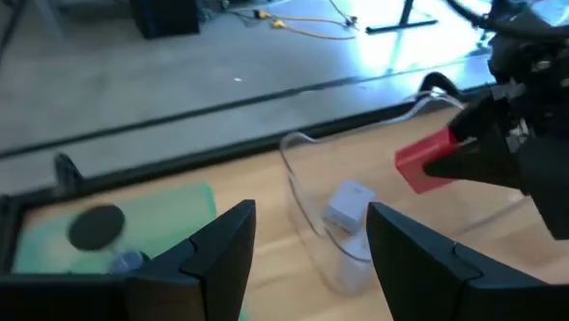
more distant: the spot at <253, 120> or the spot at <367, 137>:
the spot at <253, 120>
the spot at <278, 14> distance to camera:
2.93 m
the spot at <188, 57> observed depth:
2.37 m
